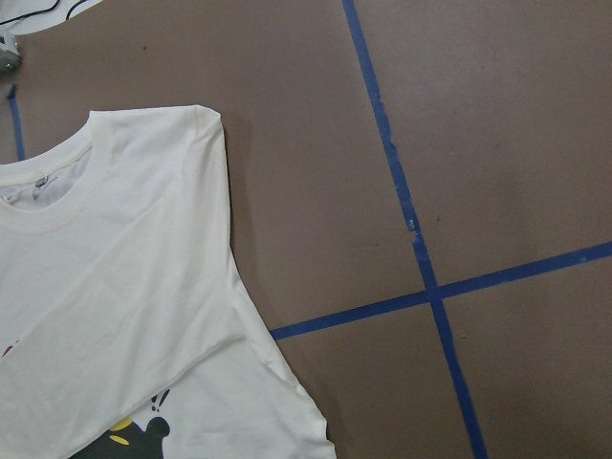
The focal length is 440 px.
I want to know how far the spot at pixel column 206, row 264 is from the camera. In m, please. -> 0.417
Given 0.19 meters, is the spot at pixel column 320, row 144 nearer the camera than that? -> No
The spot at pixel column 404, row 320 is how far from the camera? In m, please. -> 0.364
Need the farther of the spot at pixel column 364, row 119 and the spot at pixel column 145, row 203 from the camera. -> spot at pixel column 145, row 203
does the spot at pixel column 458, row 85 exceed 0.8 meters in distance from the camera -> No
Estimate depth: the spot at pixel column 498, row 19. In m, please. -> 0.363
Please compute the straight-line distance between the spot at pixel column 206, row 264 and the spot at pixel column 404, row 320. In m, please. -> 0.188
